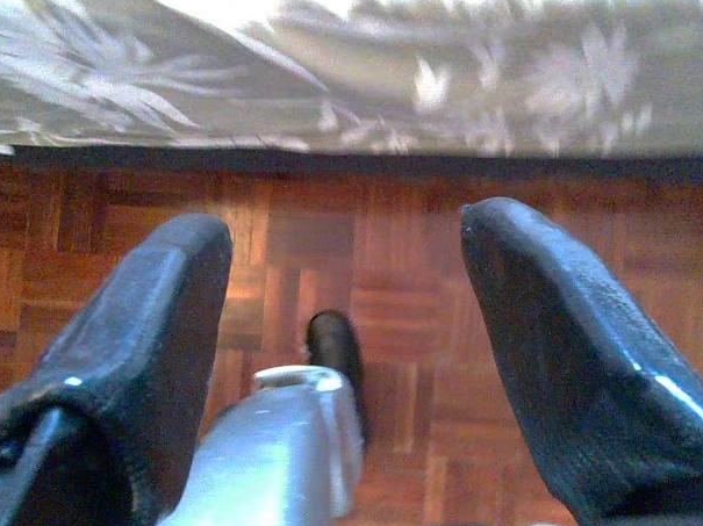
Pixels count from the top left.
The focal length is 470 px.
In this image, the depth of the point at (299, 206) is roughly 707 mm.
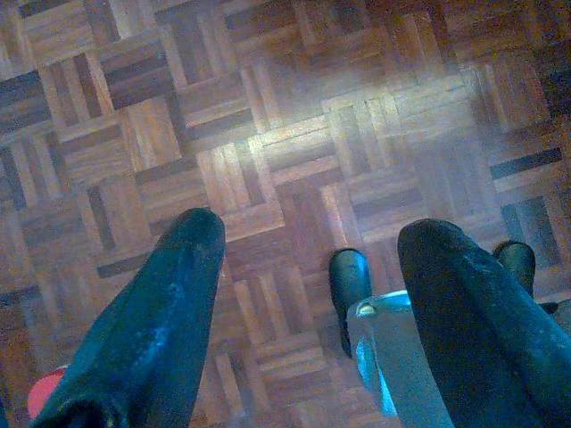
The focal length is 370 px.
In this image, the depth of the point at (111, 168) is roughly 697 mm.
